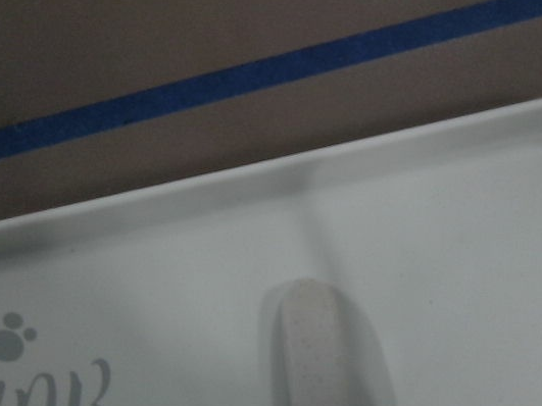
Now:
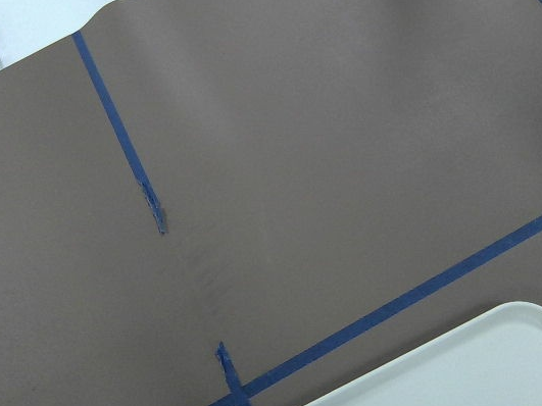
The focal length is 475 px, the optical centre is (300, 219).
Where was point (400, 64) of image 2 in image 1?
out of view
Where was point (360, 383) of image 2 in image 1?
[209, 192]
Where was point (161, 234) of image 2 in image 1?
out of view
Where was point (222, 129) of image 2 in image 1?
out of view
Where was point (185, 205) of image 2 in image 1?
out of view
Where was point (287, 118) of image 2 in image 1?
out of view
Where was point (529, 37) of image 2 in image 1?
out of view
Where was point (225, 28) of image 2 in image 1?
out of view
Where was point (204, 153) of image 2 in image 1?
out of view
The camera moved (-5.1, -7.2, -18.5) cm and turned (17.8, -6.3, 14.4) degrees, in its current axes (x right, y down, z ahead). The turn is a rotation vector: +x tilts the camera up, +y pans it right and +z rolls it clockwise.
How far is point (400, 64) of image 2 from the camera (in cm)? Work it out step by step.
Same point in image 1: out of view, so can't triangulate
Depth ≈ 43.0 cm
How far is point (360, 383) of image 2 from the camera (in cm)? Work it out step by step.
Same point in image 1: (209, 192)
Lens distortion: small
Without the rotation = (209, 192) rotated by (-17.8, 6.3, -14.4) degrees = (275, 358)
Parallax in x = 275 - 360 = -85 px
Pixels from centre = 275 - 300 = -25 px
Depth = (focal length * move right - pixels from centre * move ahead) / parallax = (475 * (-5.1) - (-25) * (-18.5)) / (-85) = (-2422.5 - 462.5) / (-85) = -2885 / (-85) = 33.9 cm
